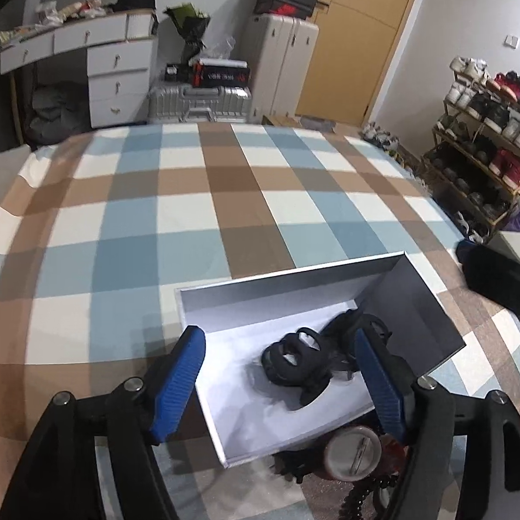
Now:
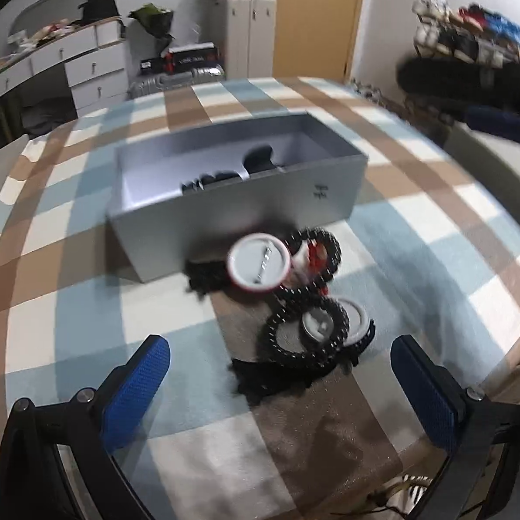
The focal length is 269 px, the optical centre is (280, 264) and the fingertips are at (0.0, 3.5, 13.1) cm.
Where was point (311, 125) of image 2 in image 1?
[399, 266]
